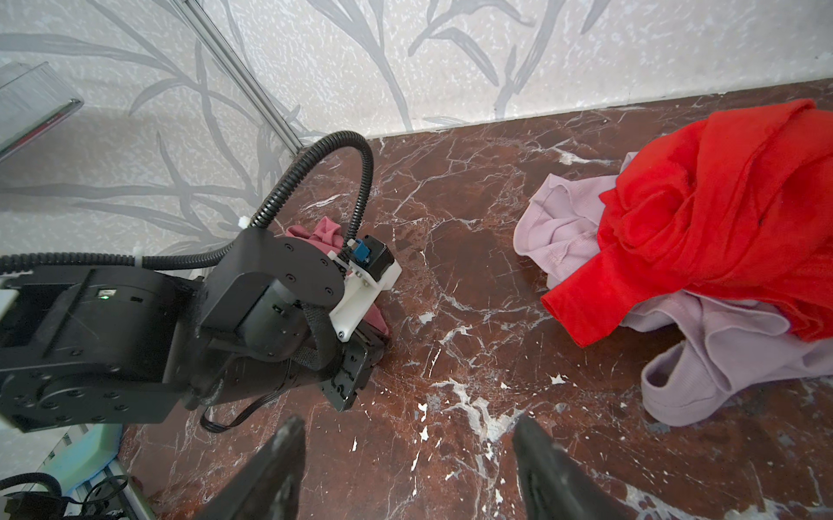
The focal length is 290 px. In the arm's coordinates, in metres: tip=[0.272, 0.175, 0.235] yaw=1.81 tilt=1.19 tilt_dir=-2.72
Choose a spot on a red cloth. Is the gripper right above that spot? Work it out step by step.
Red cloth: pixel (716, 224)
Spot straight below the gripper: (509, 481)
Gap right in the picture: about 0.187 m
Gap up in the picture: about 0.129 m
Picture right, in the arm's axes = (cos(yaw), sin(yaw)) = (cos(1.81), sin(1.81)) = (-0.237, 0.972)
Picture up, in the arm's axes = (-sin(yaw), cos(yaw)) = (-0.972, -0.237)
Move = gap right * picture right + gap up * picture up = 0.187 * (-0.237, 0.972) + 0.129 * (-0.972, -0.237) = (-0.170, 0.151) m
New position = tip + move = (0.272, 0.175) + (-0.170, 0.151) = (0.102, 0.326) m
Length of the move = sqrt((-0.170)^2 + 0.151^2) = 0.227 m
Lined up (within 0.02 m)? 0.227 >= 0.02, so no
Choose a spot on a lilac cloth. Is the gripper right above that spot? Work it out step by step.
Lilac cloth: pixel (739, 349)
Spot straight below the gripper: (509, 481)
Gap right in the picture: about 0.180 m
Gap up in the picture: about 0.064 m
Picture right, in the arm's axes = (cos(yaw), sin(yaw)) = (cos(1.81), sin(1.81)) = (-0.237, 0.972)
Picture up, in the arm's axes = (-sin(yaw), cos(yaw)) = (-0.972, -0.237)
Move = gap right * picture right + gap up * picture up = 0.180 * (-0.237, 0.972) + 0.064 * (-0.972, -0.237) = (-0.105, 0.160) m
New position = tip + move = (0.272, 0.175) + (-0.105, 0.160) = (0.167, 0.335) m
Length of the move = sqrt((-0.105)^2 + 0.160^2) = 0.191 m
Lined up (within 0.02 m)? 0.191 >= 0.02, so no
